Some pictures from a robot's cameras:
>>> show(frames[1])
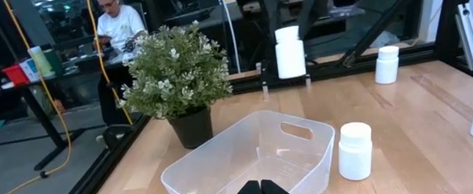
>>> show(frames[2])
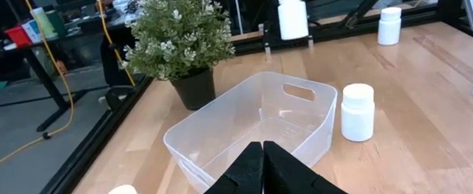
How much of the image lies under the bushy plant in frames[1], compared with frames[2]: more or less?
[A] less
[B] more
A
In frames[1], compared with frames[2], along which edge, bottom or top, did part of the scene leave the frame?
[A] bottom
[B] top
A
